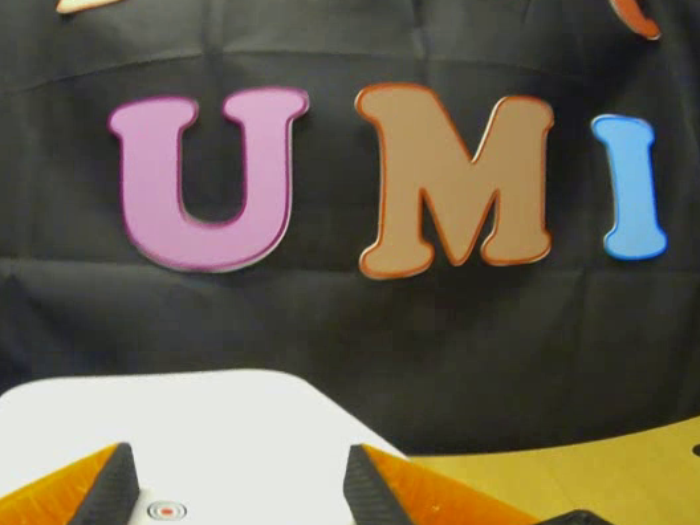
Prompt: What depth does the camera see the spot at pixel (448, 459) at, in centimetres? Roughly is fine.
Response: Approximately 59 cm.

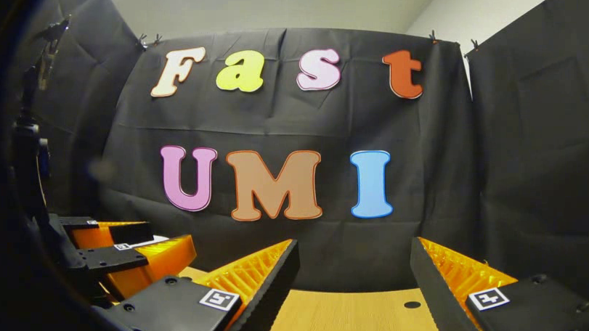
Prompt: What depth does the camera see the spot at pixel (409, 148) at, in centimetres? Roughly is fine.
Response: Approximately 84 cm.

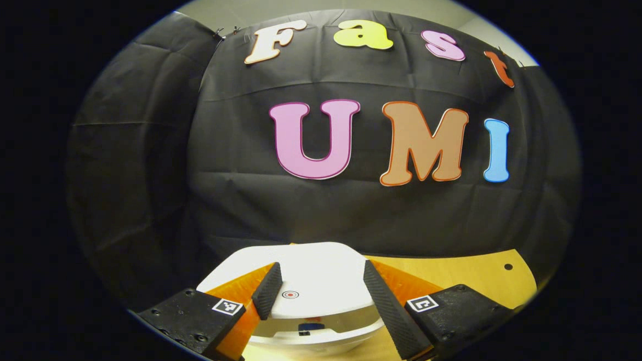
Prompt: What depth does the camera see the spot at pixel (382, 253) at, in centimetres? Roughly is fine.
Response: Approximately 62 cm.

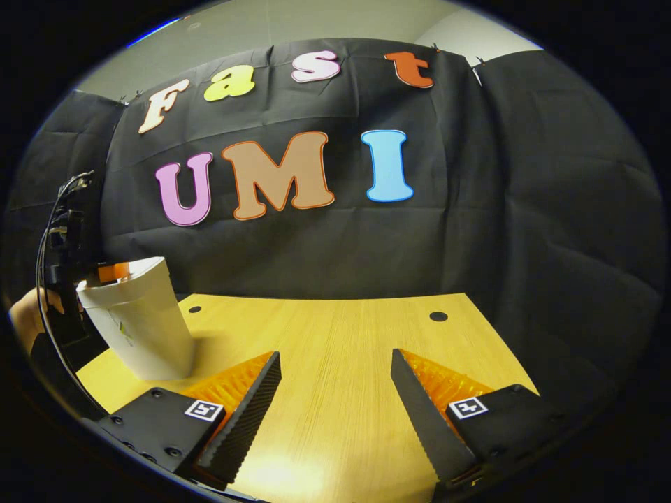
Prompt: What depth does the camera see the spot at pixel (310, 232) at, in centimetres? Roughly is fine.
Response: Approximately 78 cm.

